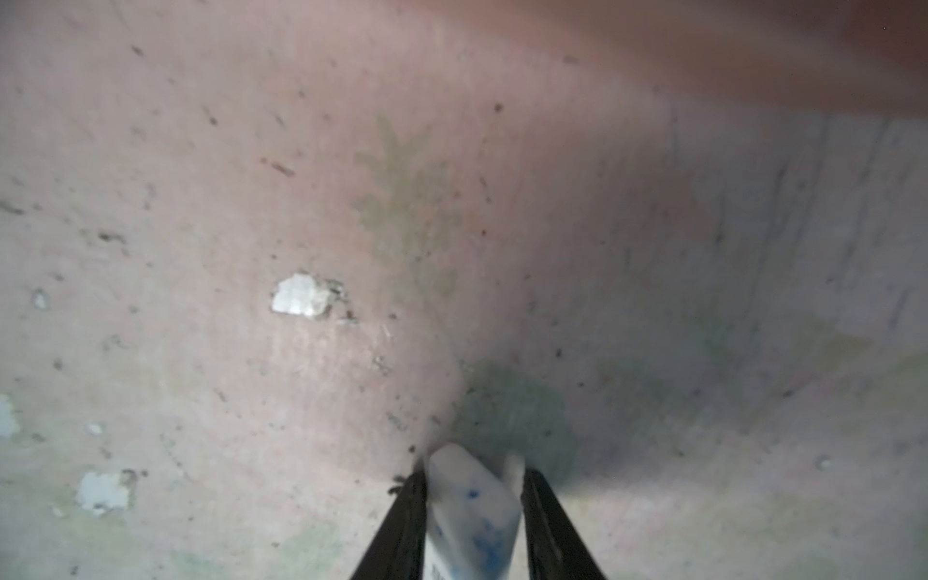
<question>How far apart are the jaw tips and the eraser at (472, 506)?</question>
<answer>Looks like 16 mm.</answer>
